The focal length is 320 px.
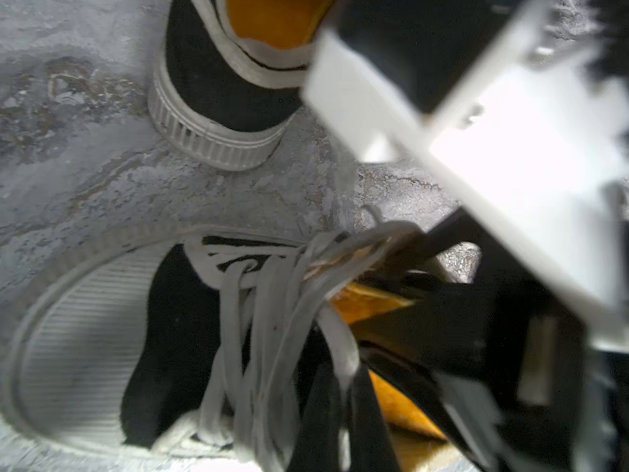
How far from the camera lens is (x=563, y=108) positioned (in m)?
0.058

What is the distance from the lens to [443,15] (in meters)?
0.056

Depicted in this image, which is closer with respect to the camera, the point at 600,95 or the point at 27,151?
the point at 600,95

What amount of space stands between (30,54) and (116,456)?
18.7cm

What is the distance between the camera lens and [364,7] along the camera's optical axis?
64 mm

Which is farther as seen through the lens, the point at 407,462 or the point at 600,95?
the point at 407,462

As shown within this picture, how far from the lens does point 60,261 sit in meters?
0.167

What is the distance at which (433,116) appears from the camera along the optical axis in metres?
0.064

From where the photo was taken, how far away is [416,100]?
0.066m

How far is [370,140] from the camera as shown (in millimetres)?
78

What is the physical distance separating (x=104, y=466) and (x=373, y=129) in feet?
0.623

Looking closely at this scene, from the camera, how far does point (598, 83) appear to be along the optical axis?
55 millimetres

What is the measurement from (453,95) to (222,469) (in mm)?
203

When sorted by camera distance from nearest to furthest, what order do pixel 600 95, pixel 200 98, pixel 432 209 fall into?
pixel 600 95
pixel 200 98
pixel 432 209

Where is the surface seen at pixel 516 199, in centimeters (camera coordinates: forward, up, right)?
(6.3, 0.7, 4.2)

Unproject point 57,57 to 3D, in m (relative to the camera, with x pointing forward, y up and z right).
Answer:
(0.173, 0.087, -0.132)

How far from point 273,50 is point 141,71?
9.8 cm

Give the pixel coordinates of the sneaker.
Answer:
[115,330]
